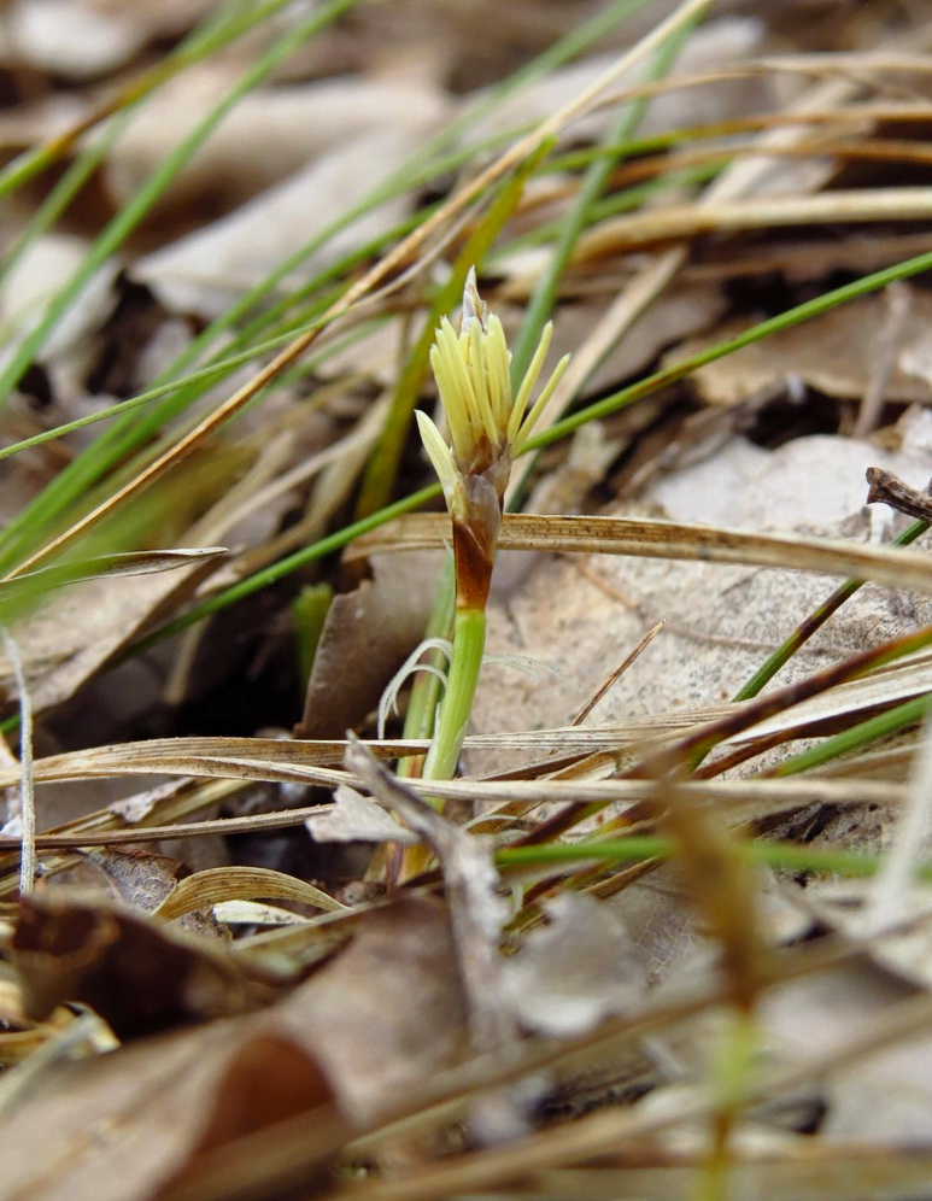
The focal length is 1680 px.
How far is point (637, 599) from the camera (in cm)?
17.3
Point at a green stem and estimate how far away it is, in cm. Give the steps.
Position in the image: (429, 680)
Opposite edges: (408, 774), (451, 555)
Size in pixels = √((451 − 408)² + (774 − 555)²) = 223 px
Real size ≈ 2.1 cm
Depth = focal length × real size / size in pixels = 1680 × 2.1 / 223 = 15.8 cm
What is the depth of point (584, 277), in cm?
22.0
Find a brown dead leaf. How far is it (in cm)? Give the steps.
Position in the image: (122, 968)
Opposite edges: (13, 942), (264, 1000)
Size in pixels = √((264 − 13)² + (1000 − 942)²) = 258 px
Real size ≈ 1.8 cm
Depth = focal length × real size / size in pixels = 1680 × 1.8 / 258 = 11.7 cm
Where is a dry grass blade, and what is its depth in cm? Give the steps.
Position in the image: (241, 891)
Opposite edges: (166, 896), (345, 906)
Size in pixels = √((345 − 166)² + (906 − 896)²) = 179 px
Real size ≈ 1.5 cm
Depth = focal length × real size / size in pixels = 1680 × 1.5 / 179 = 14.1 cm
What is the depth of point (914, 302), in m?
0.200
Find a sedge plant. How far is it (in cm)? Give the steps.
Position in the image: (476, 485)
Opposite edges: (447, 778), (473, 268)
Size in pixels = √((473 − 447)² + (778 − 268)²) = 511 px
Real size ≈ 4.0 cm
Depth = focal length × real size / size in pixels = 1680 × 4.0 / 511 = 13.2 cm
